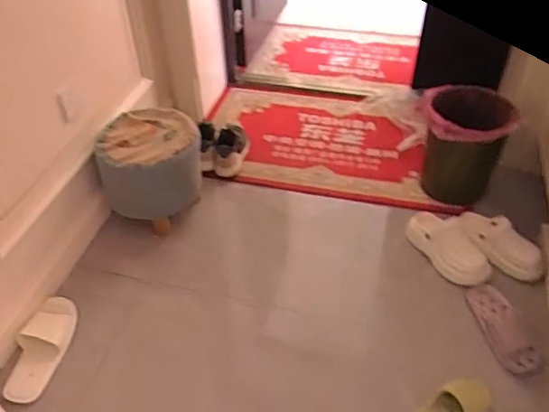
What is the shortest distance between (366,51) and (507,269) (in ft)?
4.19

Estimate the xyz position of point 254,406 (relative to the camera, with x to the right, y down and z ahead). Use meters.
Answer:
(-0.048, 0.468, 1.212)

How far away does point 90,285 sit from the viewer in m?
1.46

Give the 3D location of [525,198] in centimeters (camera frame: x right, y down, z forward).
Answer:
(72.7, -2.2, 149.7)

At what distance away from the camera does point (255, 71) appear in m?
2.31

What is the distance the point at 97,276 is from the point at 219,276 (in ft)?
1.17

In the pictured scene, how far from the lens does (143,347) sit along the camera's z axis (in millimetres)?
1340

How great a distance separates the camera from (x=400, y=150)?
5.900 ft

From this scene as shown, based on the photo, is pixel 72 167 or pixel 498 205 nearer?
pixel 72 167

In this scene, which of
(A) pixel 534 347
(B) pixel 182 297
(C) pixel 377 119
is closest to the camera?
(A) pixel 534 347

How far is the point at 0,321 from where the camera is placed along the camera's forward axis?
1.26 meters

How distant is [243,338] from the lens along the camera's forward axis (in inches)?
53.14

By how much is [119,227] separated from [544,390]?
117.5cm

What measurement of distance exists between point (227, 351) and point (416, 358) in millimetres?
468

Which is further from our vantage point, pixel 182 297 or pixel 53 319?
pixel 182 297

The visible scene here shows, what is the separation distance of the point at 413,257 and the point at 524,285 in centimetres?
28.5

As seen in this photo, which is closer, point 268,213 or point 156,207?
point 156,207

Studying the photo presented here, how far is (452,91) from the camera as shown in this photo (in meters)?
1.51

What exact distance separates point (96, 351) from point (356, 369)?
65.7 centimetres

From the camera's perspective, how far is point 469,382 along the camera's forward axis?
1.18 meters

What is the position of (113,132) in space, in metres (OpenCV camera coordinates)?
(-0.462, -0.211, 1.485)

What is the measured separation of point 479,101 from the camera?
5.052 ft

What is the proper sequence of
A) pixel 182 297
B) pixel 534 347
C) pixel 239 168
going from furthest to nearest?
pixel 239 168 > pixel 182 297 > pixel 534 347
